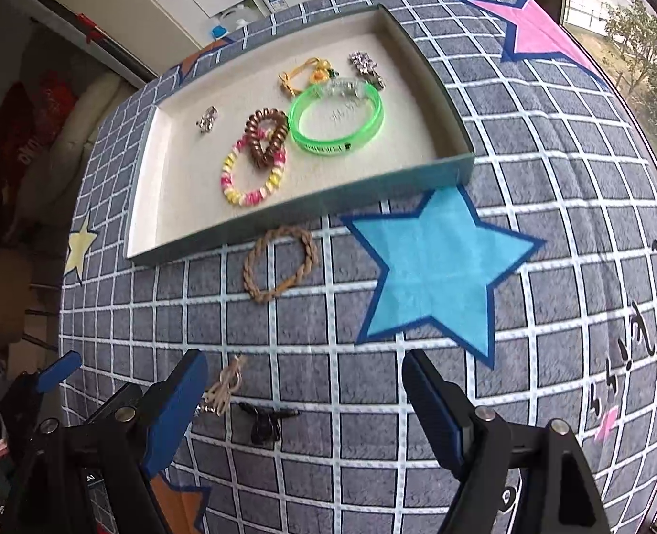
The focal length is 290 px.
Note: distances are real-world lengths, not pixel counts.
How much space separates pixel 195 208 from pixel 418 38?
279mm

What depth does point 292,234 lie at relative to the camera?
20.5 centimetres

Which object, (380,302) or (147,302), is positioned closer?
(380,302)

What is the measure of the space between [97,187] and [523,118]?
0.547 meters

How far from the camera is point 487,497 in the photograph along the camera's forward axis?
42 millimetres

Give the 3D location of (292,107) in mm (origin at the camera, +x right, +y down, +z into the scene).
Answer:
(-27, -131, 215)

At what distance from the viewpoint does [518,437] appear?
6.2 cm

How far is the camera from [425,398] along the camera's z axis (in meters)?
0.090

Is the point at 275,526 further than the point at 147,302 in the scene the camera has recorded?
No

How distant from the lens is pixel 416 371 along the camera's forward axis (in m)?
0.100

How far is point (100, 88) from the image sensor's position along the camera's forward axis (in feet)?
2.547

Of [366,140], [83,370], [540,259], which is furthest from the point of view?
[83,370]

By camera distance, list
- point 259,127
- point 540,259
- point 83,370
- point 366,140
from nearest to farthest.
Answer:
1. point 540,259
2. point 366,140
3. point 259,127
4. point 83,370

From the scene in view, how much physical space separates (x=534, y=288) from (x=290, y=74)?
27.7cm

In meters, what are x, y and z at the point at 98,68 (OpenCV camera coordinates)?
(-0.991, -0.910, 0.770)

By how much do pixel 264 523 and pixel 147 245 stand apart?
27.6 cm

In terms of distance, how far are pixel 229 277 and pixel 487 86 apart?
269mm

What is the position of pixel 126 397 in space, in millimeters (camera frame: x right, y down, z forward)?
(-135, 88, 150)

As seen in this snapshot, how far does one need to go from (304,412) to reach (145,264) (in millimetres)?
194

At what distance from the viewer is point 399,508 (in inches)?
5.60

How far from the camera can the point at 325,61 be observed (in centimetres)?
22.5

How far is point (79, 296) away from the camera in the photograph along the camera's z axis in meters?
0.302

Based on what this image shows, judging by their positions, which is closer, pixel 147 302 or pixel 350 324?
pixel 350 324
